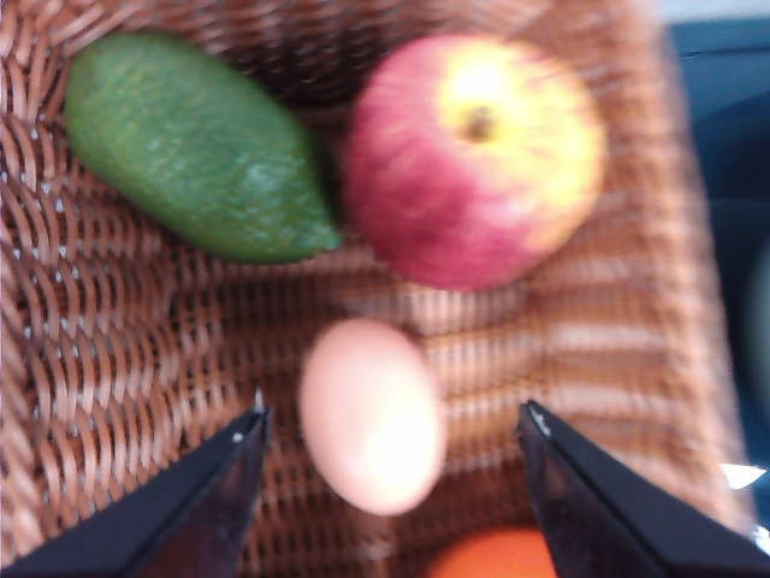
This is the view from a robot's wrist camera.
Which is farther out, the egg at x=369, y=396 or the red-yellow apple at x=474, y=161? The egg.
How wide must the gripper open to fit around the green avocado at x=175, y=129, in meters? About 0.046 m.
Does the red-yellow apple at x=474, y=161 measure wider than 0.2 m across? No.
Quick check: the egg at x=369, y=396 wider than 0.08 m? No.
